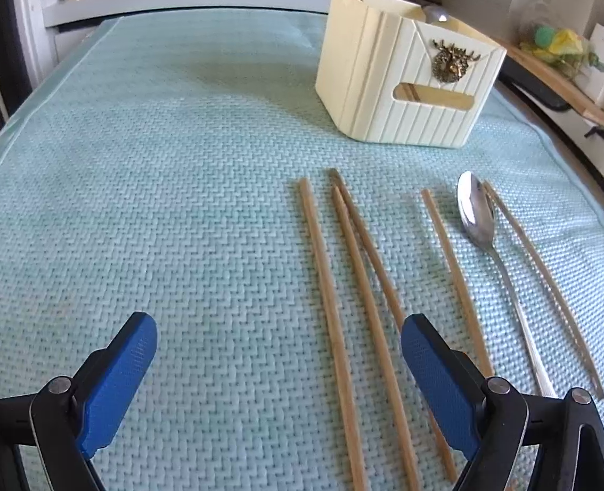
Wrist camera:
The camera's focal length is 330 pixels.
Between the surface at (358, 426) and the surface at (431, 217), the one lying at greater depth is the surface at (431, 217).
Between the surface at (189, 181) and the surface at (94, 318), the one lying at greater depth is the surface at (189, 181).
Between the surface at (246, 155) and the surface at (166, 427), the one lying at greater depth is the surface at (246, 155).
